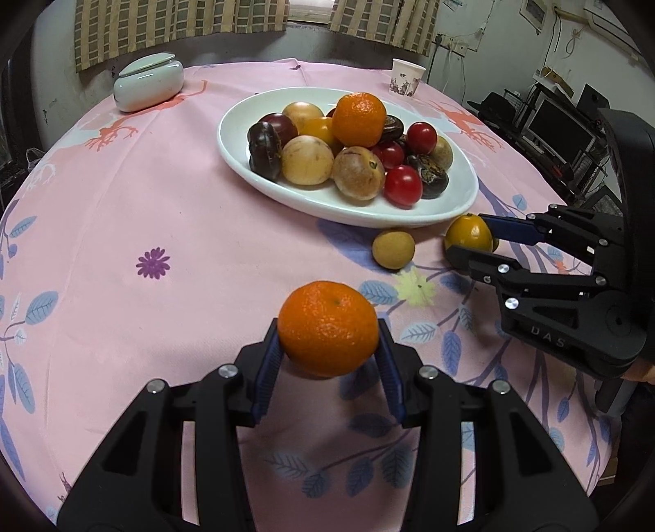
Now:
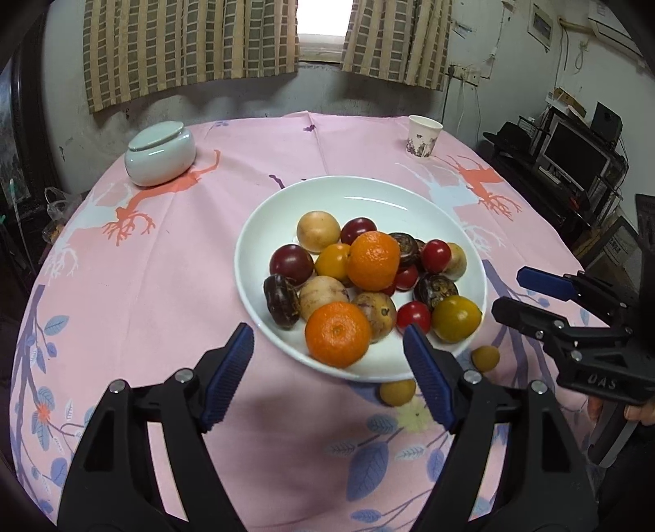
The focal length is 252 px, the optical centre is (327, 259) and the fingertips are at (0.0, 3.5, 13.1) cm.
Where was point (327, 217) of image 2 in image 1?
[311, 105]
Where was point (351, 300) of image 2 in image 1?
[336, 154]
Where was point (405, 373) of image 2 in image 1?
[402, 216]
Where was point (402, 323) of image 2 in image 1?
[391, 185]
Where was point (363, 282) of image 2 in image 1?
[348, 136]
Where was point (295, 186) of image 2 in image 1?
[282, 90]
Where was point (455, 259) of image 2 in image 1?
[441, 146]
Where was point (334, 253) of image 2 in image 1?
[319, 123]
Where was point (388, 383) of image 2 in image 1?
[382, 231]
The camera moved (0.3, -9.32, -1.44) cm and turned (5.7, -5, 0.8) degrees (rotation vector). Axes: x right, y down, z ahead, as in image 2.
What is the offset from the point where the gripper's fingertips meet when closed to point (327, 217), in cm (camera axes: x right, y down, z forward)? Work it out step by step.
Same point in image 1: (311, 105)
Lens distortion: too large to triangulate
Depth ≈ 25.6 cm
Right of the camera = (x - centre x) * depth / focal length = (327 - 327) * 25.6 / 252 = 0.0 cm
Down from the camera = (y - centre y) * depth / focal length = (217 - 259) * 25.6 / 252 = -4.3 cm
Offset = (right, down, depth) - fingertips = (0.0, -4.3, 25.6) - (0.0, 3.5, 13.1) = (0.0, -7.8, 12.5) cm
Would the fingertips close on that exact spot? no
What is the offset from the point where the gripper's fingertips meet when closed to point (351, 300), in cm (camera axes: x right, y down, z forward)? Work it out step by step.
Same point in image 1: (336, 154)
Lens distortion: small
Without the rotation = (336, 154) rotated by (-5.7, 5, -0.8) degrees = (356, 182)
Shift in y = 182 - 300 = -118 px
Pixels from centre = 182 - 259 = -77 px
Depth = (focal length * move down - pixels from centre * move ahead) / shift = (252 * (-9.32) - (-77) * (-1.44)) / (-118) = (-2348.64 - 110.88) / (-118) = -2459.52 / (-118) = 20.8 cm
Right of the camera = (x - centre x) * depth / focal length = (351 - 327) * 20.8 / 252 = 2.0 cm
Down from the camera = (y - centre y) * depth / focal length = (300 - 259) * 20.8 / 252 = 3.4 cm
Offset = (right, down, depth) - fingertips = (2.0, 3.4, 20.8) - (0.0, 3.5, 13.1) = (2.0, -0.1, 7.7) cm
Would the fingertips close on that exact spot? no
